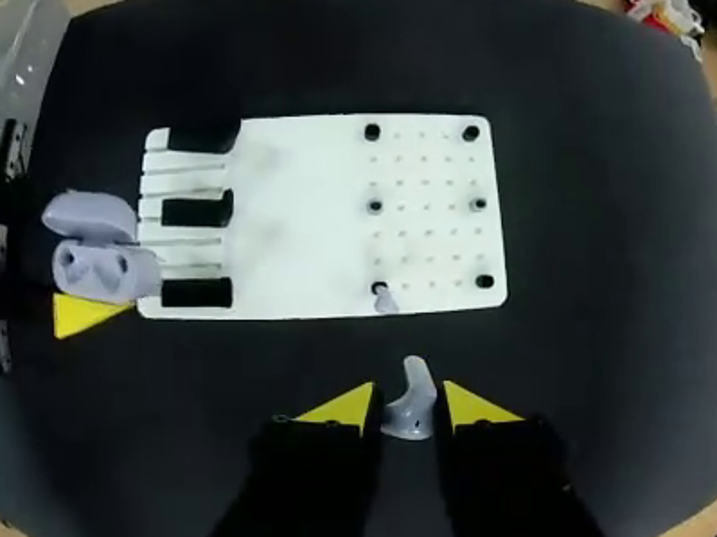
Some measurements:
### How far into the scene is the spot at [559, 412], counting from the camera? Tell me briefly.
27.7 centimetres.

### Camera-to-spot at [622, 58] range? Tell me briefly.
30.2 centimetres, roughly.

### In three-dimensional space, how far apart are the spot at [171, 448] and the spot at [511, 58]? Answer in a sentence.
The distance is about 46.7 centimetres.

